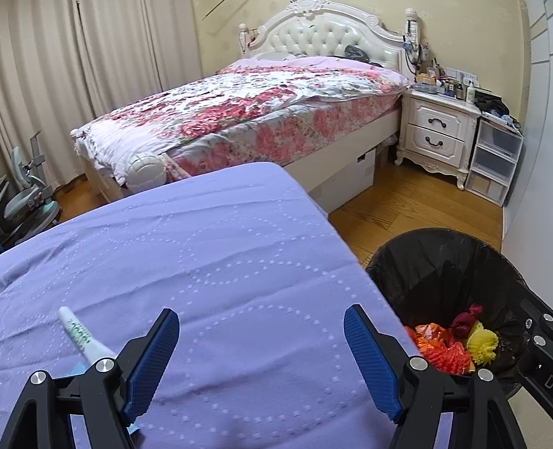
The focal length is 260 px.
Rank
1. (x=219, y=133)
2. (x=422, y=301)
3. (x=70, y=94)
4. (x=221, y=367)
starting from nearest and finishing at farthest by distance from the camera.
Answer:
1. (x=221, y=367)
2. (x=422, y=301)
3. (x=219, y=133)
4. (x=70, y=94)

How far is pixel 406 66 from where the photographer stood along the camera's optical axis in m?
1.520

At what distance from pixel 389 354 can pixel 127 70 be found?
10.121ft

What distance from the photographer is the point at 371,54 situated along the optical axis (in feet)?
5.376

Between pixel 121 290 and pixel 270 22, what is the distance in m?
2.807

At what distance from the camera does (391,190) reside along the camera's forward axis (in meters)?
1.449

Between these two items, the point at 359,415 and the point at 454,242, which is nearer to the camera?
the point at 359,415

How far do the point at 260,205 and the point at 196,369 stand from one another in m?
0.189

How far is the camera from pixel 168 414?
122mm

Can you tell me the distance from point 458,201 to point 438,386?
1685 millimetres

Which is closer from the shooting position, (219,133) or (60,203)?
(219,133)

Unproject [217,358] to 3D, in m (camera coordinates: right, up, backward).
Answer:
(-0.039, -0.090, -0.154)

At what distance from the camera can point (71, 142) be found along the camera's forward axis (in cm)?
194.4

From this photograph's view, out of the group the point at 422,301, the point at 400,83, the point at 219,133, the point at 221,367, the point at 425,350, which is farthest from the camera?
the point at 400,83

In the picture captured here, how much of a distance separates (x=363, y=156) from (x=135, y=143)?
1128mm

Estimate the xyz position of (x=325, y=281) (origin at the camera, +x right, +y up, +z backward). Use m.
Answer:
(0.039, -0.044, -0.198)

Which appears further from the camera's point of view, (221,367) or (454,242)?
(454,242)

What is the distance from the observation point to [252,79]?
147.2 centimetres

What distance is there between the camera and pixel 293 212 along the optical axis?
0.895 ft

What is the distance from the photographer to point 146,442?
10.4 cm

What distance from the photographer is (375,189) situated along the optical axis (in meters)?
1.467

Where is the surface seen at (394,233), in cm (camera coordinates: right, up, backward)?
(56.9, -3.7, -115.7)

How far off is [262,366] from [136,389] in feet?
0.352
